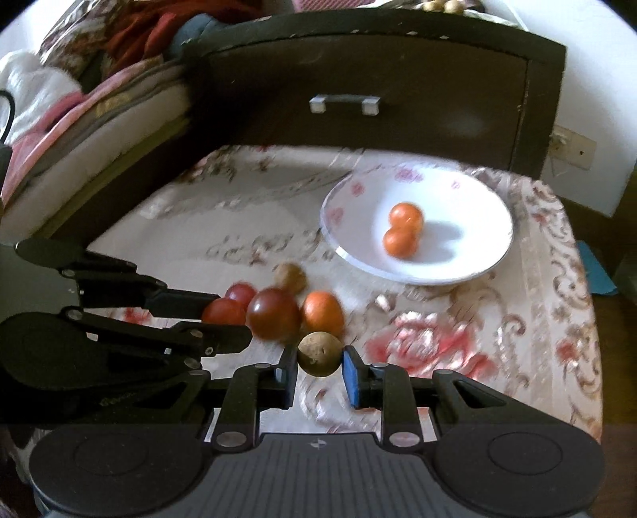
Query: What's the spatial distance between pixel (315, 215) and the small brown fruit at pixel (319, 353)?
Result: 0.219m
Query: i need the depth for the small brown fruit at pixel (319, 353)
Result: 0.138m
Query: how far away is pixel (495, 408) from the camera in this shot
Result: 0.061m
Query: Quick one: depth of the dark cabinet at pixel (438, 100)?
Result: 0.294m
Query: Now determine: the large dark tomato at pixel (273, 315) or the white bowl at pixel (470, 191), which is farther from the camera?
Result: the white bowl
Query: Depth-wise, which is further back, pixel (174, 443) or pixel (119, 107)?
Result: pixel (119, 107)
